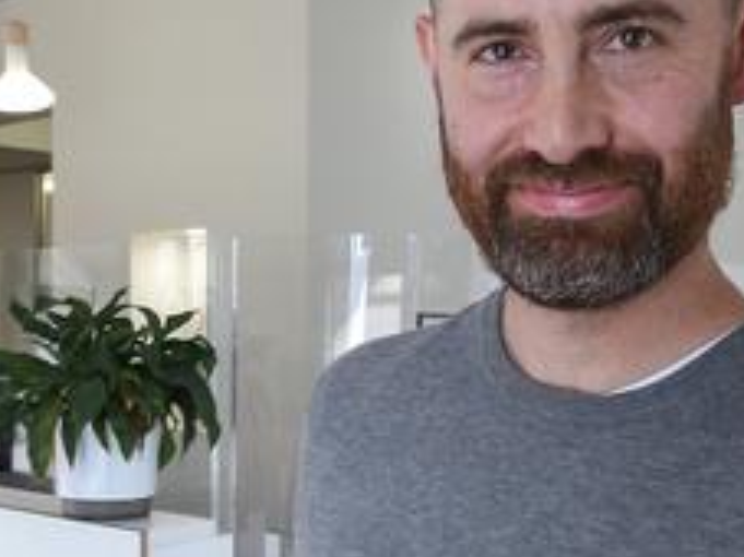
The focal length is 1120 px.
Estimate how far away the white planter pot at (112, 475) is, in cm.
227.0
